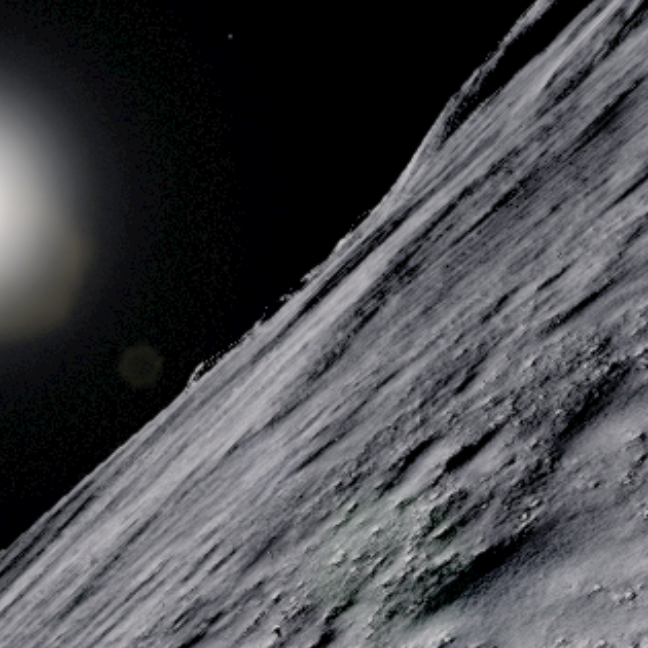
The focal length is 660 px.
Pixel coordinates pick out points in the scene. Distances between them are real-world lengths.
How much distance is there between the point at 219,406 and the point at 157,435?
71.1ft

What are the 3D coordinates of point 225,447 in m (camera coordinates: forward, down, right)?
(18.65, 3.65, -2.92)

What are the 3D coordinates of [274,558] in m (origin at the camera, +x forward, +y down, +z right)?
(7.30, 2.71, -0.58)

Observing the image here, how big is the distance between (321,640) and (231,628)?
1.86 meters

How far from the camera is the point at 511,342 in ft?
27.3

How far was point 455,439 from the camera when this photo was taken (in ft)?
22.1

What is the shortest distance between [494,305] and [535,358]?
3408 millimetres

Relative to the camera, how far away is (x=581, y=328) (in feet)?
23.4

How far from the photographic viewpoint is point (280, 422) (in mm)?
15302

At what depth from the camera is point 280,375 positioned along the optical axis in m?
23.0

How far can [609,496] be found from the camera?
4.21 metres

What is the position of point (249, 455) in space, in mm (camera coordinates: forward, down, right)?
(14661, 3042, -1731)

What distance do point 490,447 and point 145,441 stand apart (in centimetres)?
5660

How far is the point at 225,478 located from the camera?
14.5 m

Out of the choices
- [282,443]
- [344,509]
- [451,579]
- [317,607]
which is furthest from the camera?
[282,443]

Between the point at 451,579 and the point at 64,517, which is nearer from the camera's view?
the point at 451,579

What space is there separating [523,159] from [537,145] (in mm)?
759

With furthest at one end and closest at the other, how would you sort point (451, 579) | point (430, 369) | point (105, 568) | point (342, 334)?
point (342, 334)
point (105, 568)
point (430, 369)
point (451, 579)

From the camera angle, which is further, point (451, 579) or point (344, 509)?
point (344, 509)

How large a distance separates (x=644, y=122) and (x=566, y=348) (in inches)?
372

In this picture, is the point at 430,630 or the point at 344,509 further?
the point at 344,509

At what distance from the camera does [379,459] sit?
7842 mm

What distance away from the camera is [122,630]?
9.28 m
